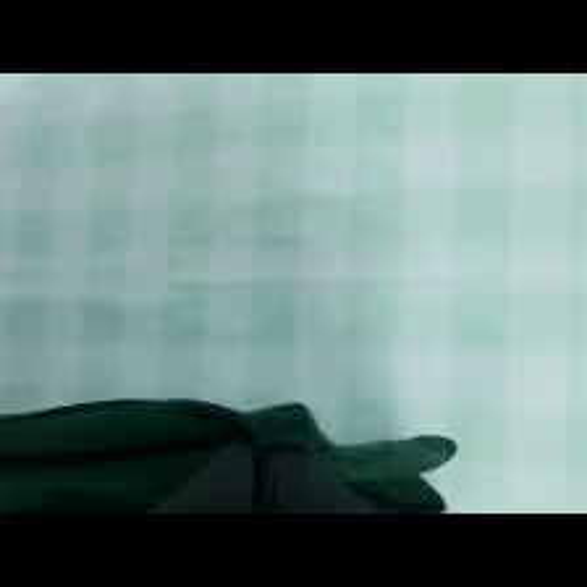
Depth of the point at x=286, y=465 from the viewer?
About 0.158 m
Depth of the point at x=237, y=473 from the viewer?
About 0.152 m
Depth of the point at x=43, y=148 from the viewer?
About 0.529 m
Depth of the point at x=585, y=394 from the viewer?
About 0.411 m
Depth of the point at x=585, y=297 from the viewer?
About 0.413 m
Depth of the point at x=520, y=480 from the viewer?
About 0.418 m
